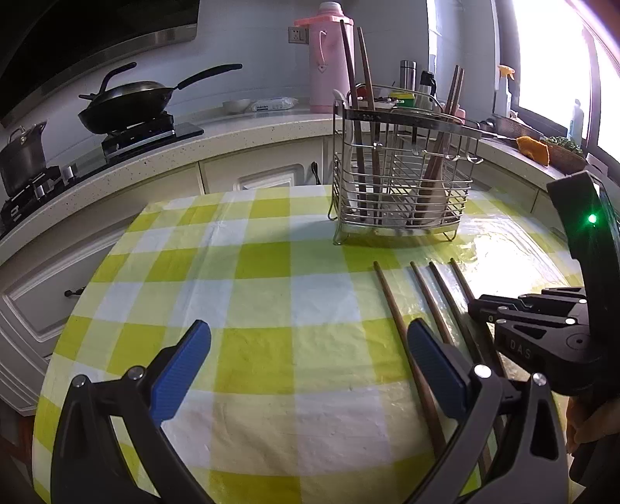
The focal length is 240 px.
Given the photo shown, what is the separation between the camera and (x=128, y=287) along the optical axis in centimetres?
21.7

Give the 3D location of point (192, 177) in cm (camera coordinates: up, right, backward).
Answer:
(15.2, -22.9, -41.4)

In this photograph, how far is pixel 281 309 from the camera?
0.654 ft

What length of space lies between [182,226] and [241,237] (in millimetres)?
106

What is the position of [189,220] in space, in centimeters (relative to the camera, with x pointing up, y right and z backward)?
(5.1, -17.9, -32.4)

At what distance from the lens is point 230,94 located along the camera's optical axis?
0.81 meters

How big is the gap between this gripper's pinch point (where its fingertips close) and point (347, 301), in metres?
0.08

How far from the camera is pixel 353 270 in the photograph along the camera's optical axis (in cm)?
23.5

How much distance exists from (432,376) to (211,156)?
1.568ft

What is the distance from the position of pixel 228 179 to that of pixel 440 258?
1.383ft

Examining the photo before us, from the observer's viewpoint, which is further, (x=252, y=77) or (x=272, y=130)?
(x=252, y=77)

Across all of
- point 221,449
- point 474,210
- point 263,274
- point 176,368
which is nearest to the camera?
point 176,368

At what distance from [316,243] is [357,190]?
7.6 centimetres

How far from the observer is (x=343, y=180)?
8.78 inches

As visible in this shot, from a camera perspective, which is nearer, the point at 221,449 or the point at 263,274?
the point at 221,449

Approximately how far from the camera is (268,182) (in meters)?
0.52

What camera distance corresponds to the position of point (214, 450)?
10.5 centimetres

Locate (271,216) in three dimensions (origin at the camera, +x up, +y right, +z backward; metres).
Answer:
(0.053, -0.050, -0.321)

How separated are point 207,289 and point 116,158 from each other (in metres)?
0.47

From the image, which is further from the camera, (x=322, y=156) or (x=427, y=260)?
(x=322, y=156)

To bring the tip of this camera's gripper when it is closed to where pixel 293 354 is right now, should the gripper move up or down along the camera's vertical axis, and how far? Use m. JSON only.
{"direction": "down", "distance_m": 0.038}

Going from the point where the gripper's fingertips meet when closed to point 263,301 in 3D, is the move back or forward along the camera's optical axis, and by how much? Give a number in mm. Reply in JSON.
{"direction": "forward", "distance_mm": 76}

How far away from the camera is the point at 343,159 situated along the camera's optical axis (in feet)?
0.69

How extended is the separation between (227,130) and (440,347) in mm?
497

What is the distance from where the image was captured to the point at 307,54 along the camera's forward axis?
83.7 cm

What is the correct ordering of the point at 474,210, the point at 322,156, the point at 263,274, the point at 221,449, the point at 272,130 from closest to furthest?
the point at 221,449 < the point at 263,274 < the point at 474,210 < the point at 272,130 < the point at 322,156

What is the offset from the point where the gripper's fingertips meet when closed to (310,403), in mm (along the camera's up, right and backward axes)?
(-62, 1, -5)
